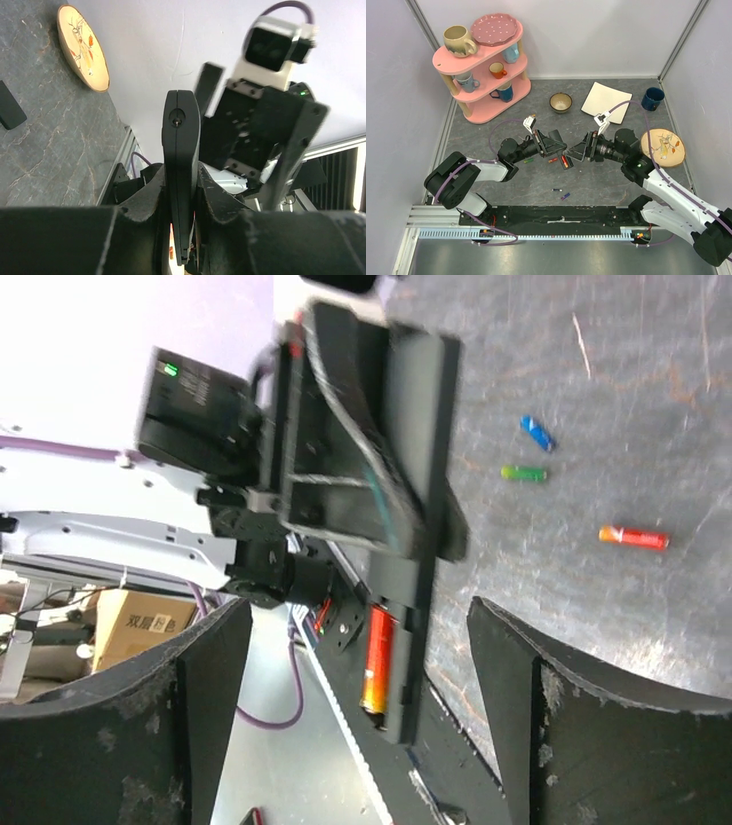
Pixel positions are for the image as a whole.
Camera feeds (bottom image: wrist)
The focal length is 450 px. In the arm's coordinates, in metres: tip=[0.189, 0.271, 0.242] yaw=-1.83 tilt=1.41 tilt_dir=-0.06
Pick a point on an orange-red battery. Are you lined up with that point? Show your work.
Orange-red battery: pixel (377, 658)
Going straight down, the gripper lands at: (405, 618)
Error right in the picture ≈ -0.021 m
Error up in the picture ≈ -0.011 m
Picture right, in the arm's axes = (cos(yaw), sin(yaw)) = (cos(-1.83), sin(-1.83)) = (-0.256, -0.967)
Picture up, in the arm's axes = (-sin(yaw), cos(yaw)) = (0.967, -0.256)
Move = error right · picture right + error up · picture up = -0.021 · (-0.256, -0.967) + (-0.011) · (0.967, -0.256) = (-0.005, 0.023) m
New position = tip + move = (0.189, 0.271) + (-0.005, 0.023) = (0.184, 0.294) m
Distance to move = √((-0.005)² + 0.023²) = 0.024 m
Lined up (within 0.02 m)? 0.024 ≥ 0.02, so no
